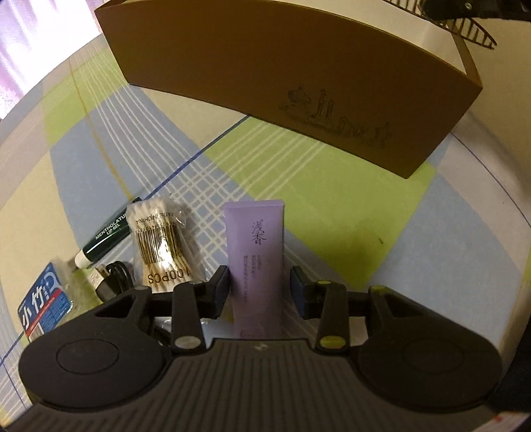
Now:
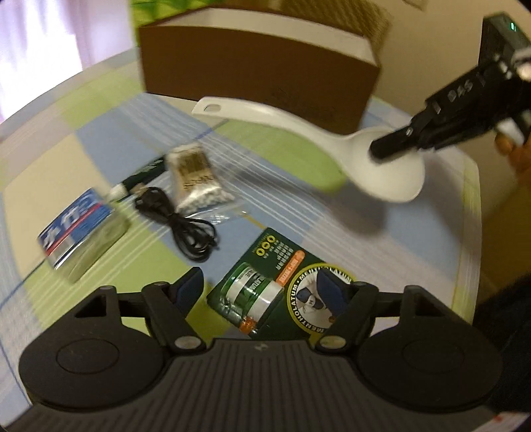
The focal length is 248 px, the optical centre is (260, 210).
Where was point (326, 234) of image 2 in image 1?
hidden
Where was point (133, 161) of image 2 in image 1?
[101, 207]
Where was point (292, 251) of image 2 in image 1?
hidden
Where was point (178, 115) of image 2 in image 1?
[162, 125]
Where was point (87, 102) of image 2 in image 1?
[69, 101]
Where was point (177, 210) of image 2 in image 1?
hidden
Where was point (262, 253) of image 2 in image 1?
hidden
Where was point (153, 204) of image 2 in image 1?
[113, 293]
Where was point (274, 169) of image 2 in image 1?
hidden
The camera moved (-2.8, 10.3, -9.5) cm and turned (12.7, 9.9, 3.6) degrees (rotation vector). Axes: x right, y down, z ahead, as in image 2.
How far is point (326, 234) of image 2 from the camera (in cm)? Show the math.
Match in image 1: hidden, so can't triangulate
Depth ≈ 22.3 cm
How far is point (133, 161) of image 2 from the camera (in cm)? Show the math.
Match in image 1: (101, 207)
Lens distortion: too large to triangulate
Depth ≈ 25.5 cm
